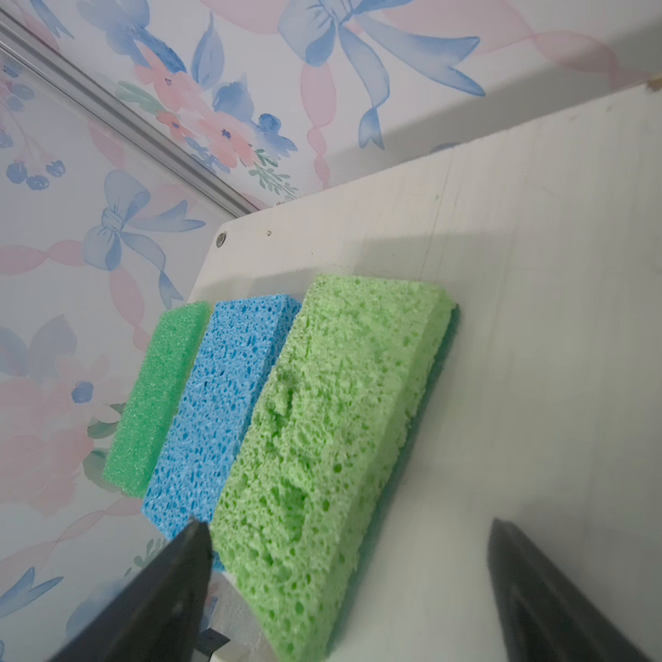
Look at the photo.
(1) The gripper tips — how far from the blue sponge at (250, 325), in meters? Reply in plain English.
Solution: From the end effector fingertips to the blue sponge at (250, 325) it is 0.132 m.
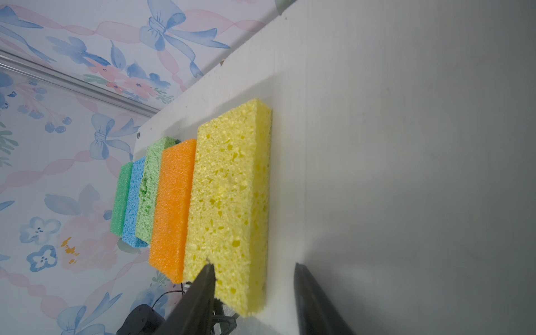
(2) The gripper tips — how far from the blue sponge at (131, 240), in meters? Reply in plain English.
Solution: From the end effector fingertips to the blue sponge at (131, 240) it is 0.247 m.
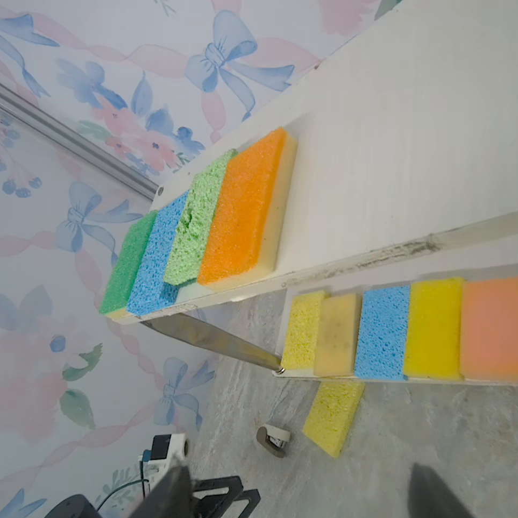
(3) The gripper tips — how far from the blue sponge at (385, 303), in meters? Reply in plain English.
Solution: From the end effector fingertips to the blue sponge at (385, 303) it is 0.431 m.
